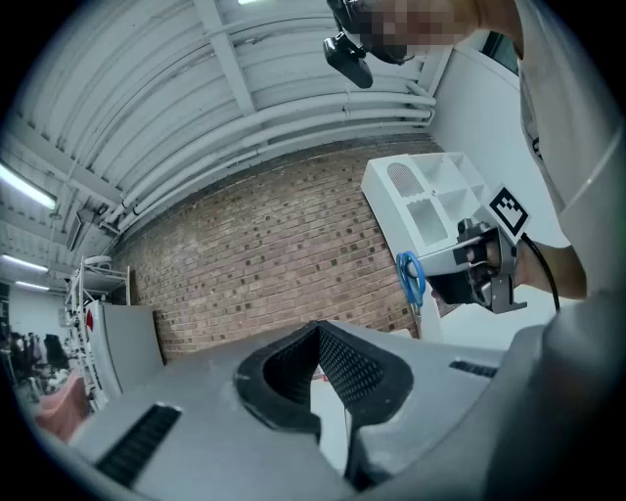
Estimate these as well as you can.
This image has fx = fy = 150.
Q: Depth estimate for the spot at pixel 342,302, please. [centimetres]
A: Its depth is about 91.2 centimetres.
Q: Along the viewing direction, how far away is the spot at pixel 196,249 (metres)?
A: 1.074 metres.
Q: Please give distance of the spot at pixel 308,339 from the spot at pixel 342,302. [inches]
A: Just about 35.0 inches.
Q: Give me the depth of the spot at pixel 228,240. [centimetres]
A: Looks like 107.0 centimetres.
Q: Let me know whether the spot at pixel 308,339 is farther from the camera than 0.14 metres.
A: Nope
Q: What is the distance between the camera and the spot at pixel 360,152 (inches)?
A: It's about 47.9 inches away.
